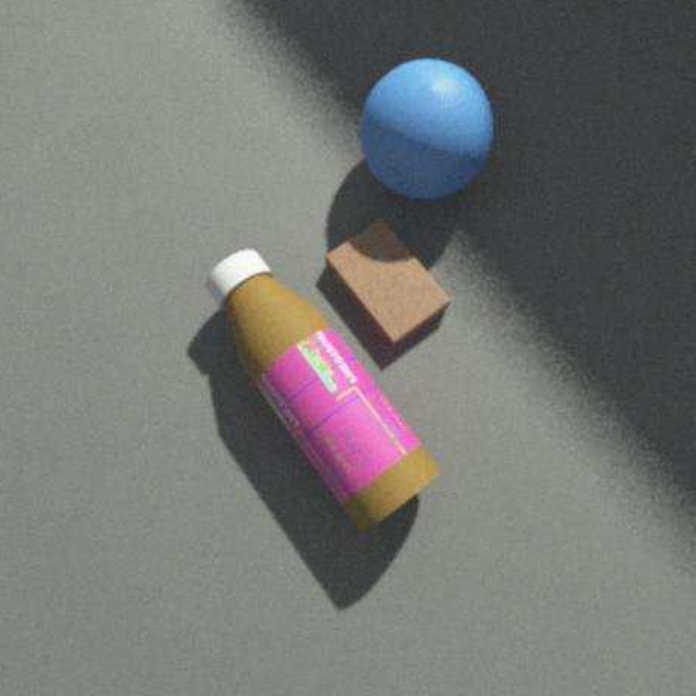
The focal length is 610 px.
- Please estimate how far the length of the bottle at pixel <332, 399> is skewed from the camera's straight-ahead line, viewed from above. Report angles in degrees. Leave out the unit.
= 38
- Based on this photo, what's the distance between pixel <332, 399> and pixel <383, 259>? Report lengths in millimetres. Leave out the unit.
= 87
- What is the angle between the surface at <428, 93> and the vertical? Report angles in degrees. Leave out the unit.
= 83
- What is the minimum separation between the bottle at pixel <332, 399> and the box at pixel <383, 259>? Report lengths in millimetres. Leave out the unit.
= 22
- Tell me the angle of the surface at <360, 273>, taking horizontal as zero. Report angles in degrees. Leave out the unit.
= 0
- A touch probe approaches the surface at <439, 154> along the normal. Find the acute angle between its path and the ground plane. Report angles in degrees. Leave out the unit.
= 39
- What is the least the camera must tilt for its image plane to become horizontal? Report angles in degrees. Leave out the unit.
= 14
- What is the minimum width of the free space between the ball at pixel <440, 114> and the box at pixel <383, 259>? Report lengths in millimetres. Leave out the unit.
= 15
